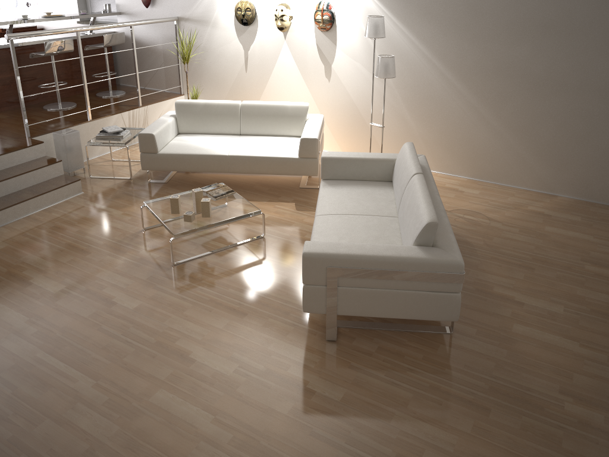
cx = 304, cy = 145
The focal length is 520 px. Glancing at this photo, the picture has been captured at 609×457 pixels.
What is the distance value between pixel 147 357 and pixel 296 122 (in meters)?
3.07

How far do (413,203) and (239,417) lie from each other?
1.59 meters

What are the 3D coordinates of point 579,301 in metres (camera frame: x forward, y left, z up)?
(3.44, -1.82, -1.03)

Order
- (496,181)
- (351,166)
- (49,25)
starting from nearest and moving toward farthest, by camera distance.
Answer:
(351,166) < (496,181) < (49,25)

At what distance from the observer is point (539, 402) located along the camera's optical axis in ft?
8.65

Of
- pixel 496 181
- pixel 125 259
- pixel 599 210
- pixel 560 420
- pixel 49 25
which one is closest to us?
pixel 560 420

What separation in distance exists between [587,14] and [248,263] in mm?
3565

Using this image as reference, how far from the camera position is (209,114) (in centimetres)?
561

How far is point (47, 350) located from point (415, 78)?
13.4 feet

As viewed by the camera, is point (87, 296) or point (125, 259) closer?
point (87, 296)

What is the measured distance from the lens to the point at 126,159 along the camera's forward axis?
19.9 ft

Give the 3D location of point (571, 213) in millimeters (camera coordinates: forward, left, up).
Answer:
(4677, -2401, -617)

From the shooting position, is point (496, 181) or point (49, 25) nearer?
point (496, 181)

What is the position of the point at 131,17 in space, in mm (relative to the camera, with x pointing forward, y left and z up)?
(7346, 2446, 1799)

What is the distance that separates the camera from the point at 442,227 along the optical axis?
3.20m

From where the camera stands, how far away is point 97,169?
5735mm

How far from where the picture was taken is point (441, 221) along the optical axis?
3.28 metres

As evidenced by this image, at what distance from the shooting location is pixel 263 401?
104 inches

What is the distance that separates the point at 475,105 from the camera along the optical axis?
5.23m

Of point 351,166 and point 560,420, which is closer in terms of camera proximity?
point 560,420

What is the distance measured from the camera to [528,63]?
487cm

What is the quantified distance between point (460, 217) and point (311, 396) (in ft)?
8.01

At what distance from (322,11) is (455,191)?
2395 millimetres
